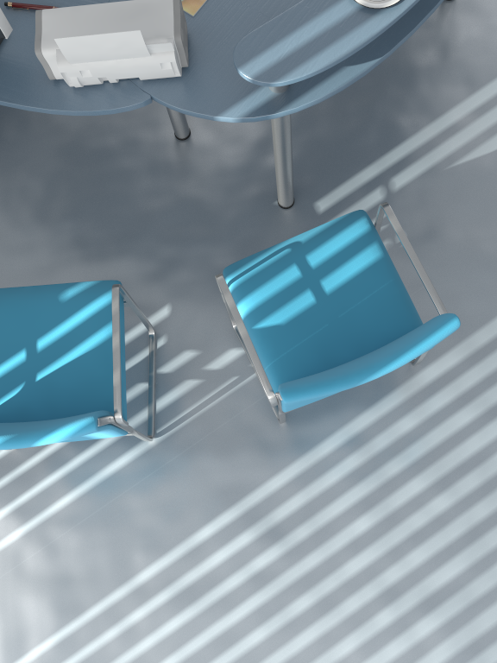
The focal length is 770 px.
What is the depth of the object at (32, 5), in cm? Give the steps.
Edges: (4, 2), (53, 8)
True size ~ 14.1 cm
Size in pixels = sqrt((53 - 4)**2 + (8 - 2)**2) = 49 px
Depth = focal length * true size / size in pixels = 770 * 14.1 / 49 = 221.6 cm
